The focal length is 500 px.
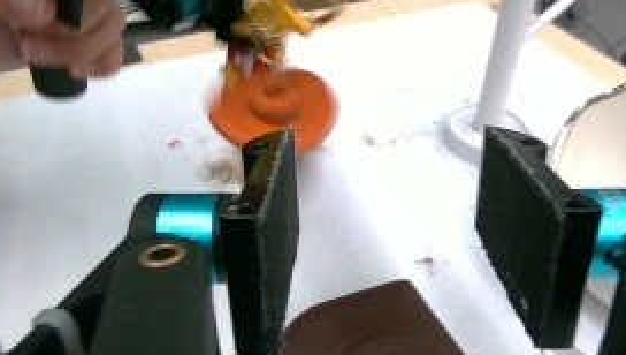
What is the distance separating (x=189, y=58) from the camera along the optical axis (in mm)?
484

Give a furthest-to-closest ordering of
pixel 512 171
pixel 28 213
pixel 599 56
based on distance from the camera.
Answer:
pixel 599 56
pixel 28 213
pixel 512 171

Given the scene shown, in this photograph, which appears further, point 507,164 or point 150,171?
point 150,171

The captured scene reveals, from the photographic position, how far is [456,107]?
0.407m

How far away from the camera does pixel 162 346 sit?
5.8cm

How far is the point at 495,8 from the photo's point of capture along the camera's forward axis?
1.944ft

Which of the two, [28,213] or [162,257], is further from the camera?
[28,213]

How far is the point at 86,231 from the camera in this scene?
0.321 meters

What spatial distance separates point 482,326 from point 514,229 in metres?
0.182

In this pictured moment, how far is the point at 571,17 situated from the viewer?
206.0cm

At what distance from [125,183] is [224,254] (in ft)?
0.965

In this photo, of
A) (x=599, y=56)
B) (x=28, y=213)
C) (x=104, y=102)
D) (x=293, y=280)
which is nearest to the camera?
(x=293, y=280)

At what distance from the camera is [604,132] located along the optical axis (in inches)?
10.12

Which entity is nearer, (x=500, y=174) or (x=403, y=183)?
(x=500, y=174)

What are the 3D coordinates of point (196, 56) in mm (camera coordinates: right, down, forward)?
(-109, -114, 486)

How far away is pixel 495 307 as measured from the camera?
26.2cm

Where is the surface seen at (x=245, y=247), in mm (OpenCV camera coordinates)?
(-11, 11, 82)

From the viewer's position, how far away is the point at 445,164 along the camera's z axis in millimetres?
353

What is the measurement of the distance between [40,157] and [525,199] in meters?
0.376

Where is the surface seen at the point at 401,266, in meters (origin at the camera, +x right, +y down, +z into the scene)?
(0.052, 0.052, 0.286)

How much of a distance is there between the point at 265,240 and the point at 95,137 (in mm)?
351

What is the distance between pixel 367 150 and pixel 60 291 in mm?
215

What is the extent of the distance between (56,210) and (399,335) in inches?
9.44
